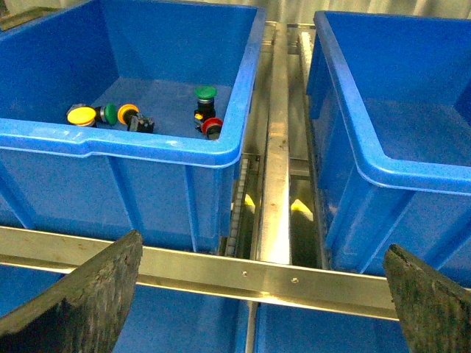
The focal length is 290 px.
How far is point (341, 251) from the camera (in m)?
0.31
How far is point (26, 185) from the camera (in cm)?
29.0
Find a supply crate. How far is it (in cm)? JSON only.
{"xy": [147, 151], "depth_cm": 22.5}
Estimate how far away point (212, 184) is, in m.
0.26
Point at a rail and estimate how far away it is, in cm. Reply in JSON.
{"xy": [276, 184], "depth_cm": 38.1}
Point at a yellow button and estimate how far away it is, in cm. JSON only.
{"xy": [81, 116], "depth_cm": 47.8}
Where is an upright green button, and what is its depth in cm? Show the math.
Position in the image: (204, 94)
Endpoints: (194, 93), (216, 93)
Size in pixels = 216 − 194 = 22 px
True size ≈ 4.1 cm
Depth = focal length × true size / size in pixels = 290 × 4.1 / 22 = 54.0 cm
